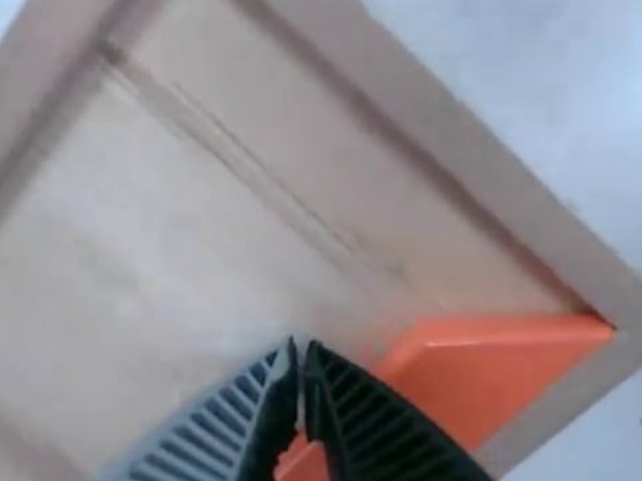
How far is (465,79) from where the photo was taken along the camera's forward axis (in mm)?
106

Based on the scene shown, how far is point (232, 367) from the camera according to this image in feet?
0.41

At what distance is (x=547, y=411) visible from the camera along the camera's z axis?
126 mm

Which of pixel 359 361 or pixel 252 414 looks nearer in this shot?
pixel 252 414

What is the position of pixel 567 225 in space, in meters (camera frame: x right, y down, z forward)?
(0.046, -0.003, 0.113)

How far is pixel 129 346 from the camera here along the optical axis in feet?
0.41

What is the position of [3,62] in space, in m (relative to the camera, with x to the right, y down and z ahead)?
(-0.056, -0.031, 0.108)

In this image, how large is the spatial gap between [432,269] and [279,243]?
0.03 metres

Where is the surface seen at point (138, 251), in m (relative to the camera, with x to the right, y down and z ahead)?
(-0.036, 0.002, 0.119)

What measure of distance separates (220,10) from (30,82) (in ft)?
0.12

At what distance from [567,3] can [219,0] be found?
0.06 m

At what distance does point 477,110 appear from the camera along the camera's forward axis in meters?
0.11

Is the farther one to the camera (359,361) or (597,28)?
(359,361)

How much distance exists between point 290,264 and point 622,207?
0.208 feet

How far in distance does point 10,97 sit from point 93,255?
0.105 ft

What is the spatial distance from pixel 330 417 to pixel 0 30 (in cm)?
8.8

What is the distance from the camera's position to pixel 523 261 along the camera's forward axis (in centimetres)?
11.6

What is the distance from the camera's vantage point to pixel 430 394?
0.12 m

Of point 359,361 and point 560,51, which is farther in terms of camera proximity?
point 359,361

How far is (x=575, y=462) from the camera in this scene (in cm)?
13.1

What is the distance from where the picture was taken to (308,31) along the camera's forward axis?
10.4cm
